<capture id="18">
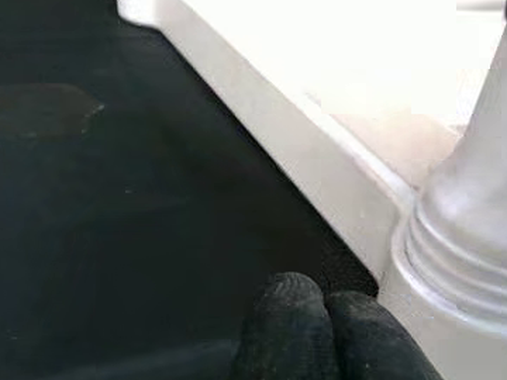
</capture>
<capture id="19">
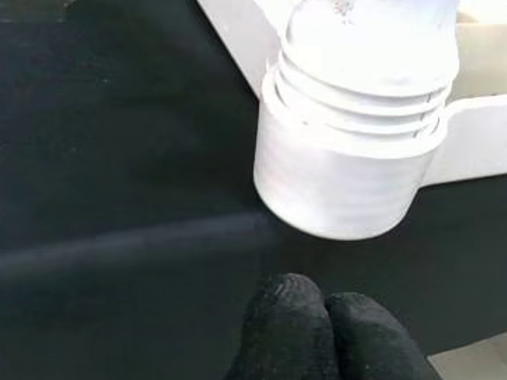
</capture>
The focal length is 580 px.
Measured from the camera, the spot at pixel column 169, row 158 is 22.2 cm away.
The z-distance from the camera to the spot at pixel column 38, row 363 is 20.4 cm.
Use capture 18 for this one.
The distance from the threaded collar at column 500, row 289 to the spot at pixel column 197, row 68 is 25.4 cm.
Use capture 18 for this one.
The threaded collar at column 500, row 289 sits 14.1 cm from the camera.
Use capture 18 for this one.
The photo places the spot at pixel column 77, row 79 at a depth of 35.1 cm.
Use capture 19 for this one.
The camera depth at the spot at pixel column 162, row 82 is 26.1 cm.
